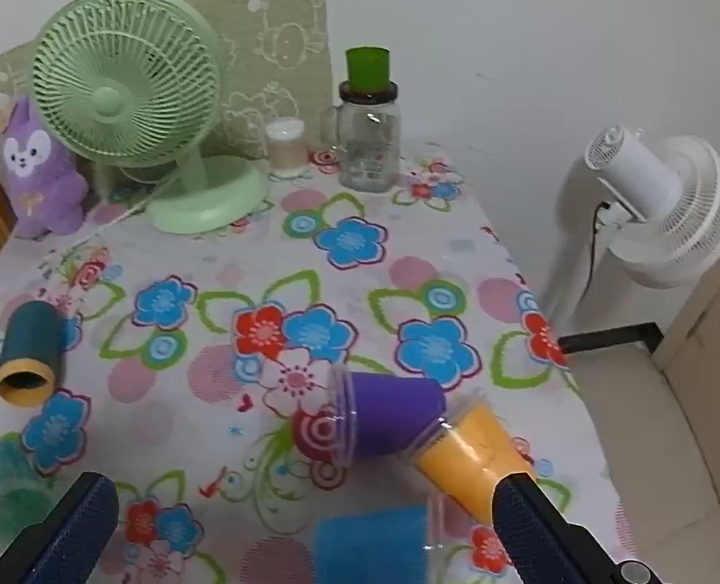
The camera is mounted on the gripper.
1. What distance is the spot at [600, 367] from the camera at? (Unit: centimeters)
Around 127.7 cm.
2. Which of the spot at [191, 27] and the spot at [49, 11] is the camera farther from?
I think the spot at [49, 11].
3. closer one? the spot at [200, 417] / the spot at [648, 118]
The spot at [200, 417].
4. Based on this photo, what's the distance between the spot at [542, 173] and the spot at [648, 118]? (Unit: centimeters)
Approximately 28.3 cm.
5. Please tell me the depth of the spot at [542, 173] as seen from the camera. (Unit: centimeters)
It's about 79.2 cm away.
